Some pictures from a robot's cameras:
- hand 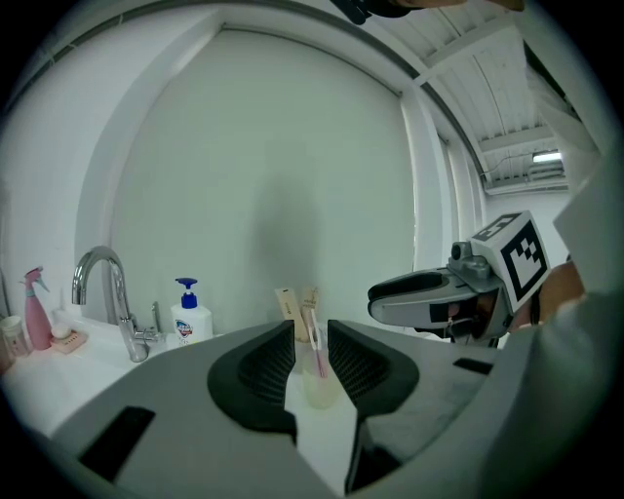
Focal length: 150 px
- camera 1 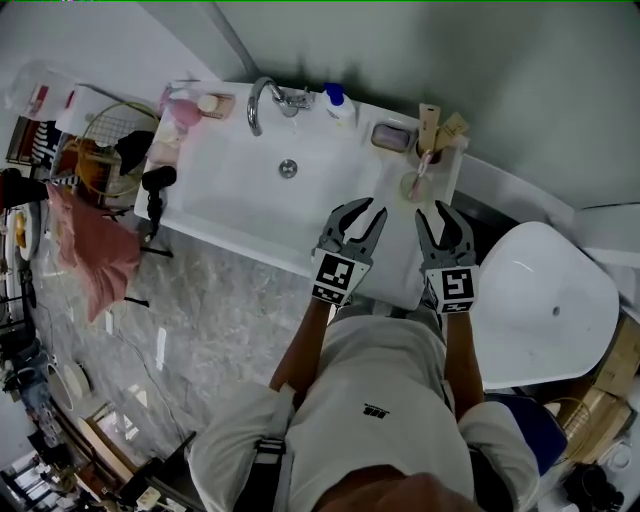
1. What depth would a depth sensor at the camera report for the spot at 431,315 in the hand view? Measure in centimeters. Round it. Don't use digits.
ten centimetres
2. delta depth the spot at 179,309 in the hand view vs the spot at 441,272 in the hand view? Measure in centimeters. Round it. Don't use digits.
seven centimetres
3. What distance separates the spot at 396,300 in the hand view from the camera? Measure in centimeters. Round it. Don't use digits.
thirteen centimetres
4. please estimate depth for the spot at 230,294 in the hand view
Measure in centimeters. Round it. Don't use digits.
forty-three centimetres
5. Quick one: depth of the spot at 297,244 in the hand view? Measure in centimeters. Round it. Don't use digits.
fifty-three centimetres
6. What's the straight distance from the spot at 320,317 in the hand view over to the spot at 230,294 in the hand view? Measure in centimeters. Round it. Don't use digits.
thirty-five centimetres
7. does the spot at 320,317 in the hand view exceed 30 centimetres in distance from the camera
yes
